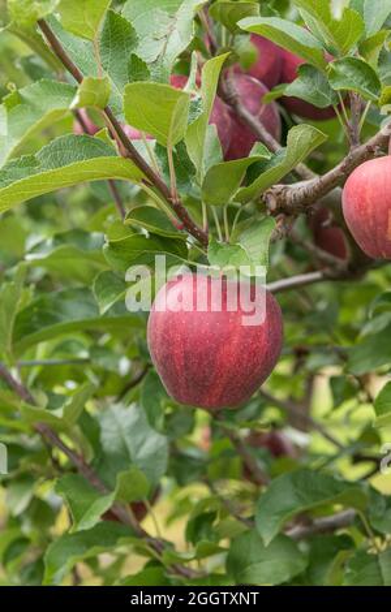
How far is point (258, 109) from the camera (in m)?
0.985
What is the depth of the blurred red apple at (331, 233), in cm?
119.5
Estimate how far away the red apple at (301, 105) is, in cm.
103.4
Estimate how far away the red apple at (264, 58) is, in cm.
102.8
